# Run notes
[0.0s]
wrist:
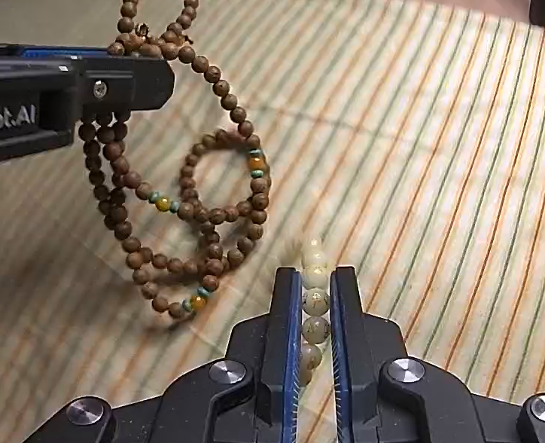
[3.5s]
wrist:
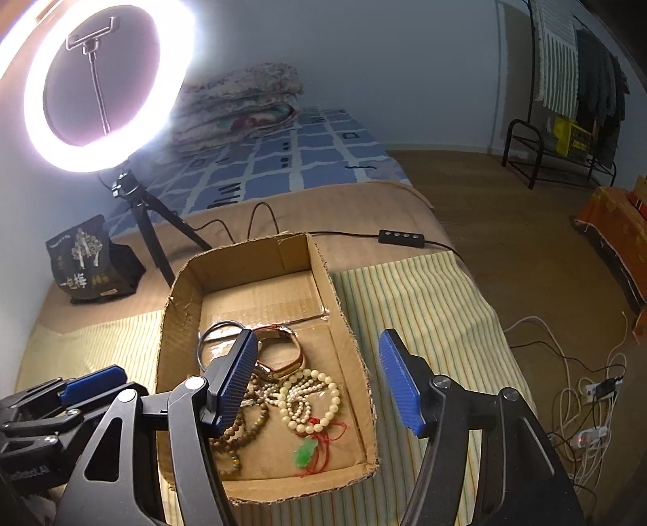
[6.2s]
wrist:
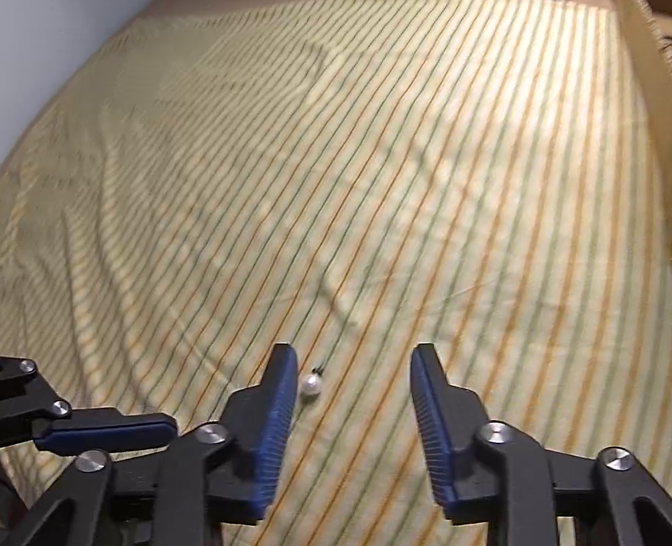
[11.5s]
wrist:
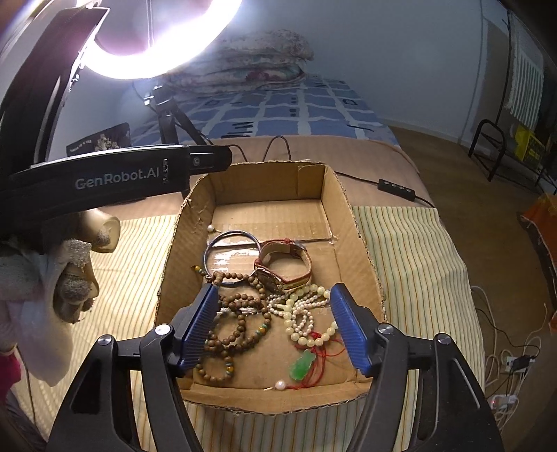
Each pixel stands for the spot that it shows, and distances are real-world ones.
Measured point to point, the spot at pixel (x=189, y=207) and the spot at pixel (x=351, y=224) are 178 mm apart.
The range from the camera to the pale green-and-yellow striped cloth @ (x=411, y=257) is 228 mm.
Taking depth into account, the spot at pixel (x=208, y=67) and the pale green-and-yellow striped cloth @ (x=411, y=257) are 1095 mm apart.
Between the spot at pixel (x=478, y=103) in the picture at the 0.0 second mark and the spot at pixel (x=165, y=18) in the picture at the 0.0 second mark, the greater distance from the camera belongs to the spot at pixel (x=165, y=18) in the picture at the 0.0 second mark.
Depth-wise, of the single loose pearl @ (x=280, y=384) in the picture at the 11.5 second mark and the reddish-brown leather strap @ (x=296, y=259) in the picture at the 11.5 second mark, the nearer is the single loose pearl.
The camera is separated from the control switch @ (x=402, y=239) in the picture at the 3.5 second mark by 345 mm.
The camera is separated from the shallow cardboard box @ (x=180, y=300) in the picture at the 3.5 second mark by 259 mm.
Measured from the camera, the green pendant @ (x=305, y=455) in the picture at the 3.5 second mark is 168 mm away.
